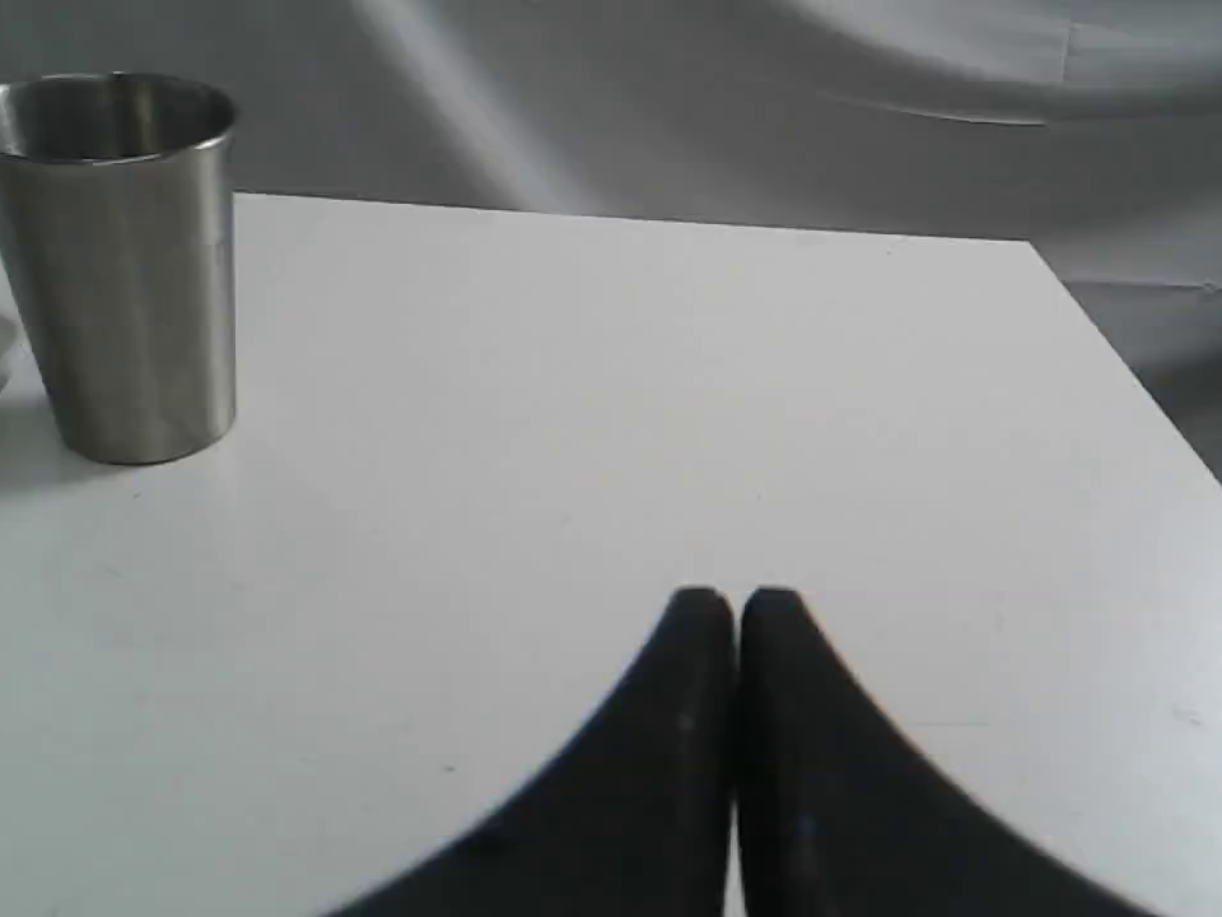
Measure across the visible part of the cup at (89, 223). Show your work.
Physical span ≈ 13.9 cm
Edge pixels: (89, 75), (89, 459)
Span in pixels = 459 − 75 = 384 px
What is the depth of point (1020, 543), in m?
0.463
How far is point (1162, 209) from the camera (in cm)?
108.8
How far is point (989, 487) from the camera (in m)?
0.494
